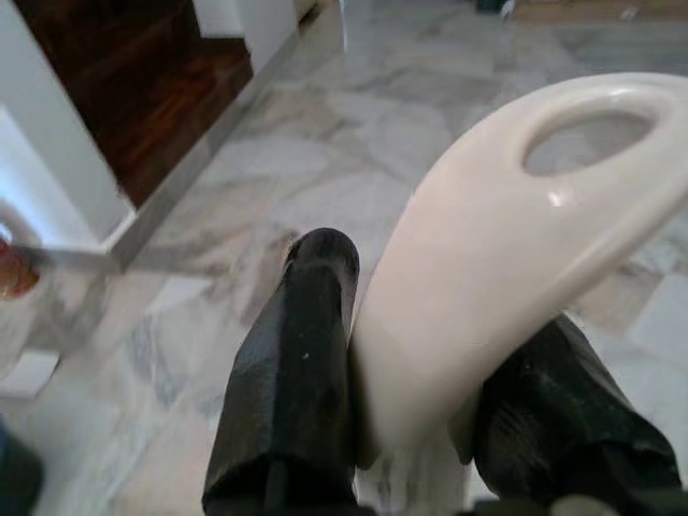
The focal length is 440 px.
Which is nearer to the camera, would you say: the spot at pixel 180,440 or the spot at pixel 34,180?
The spot at pixel 180,440
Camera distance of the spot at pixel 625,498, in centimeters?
7.3 centimetres
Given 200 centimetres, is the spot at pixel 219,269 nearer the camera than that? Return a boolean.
True
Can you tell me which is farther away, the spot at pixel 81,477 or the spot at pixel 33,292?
The spot at pixel 33,292
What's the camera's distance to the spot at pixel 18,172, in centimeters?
100.1 centimetres
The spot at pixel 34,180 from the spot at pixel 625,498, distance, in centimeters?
122.9 centimetres
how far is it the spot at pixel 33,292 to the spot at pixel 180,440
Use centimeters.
68.0 centimetres
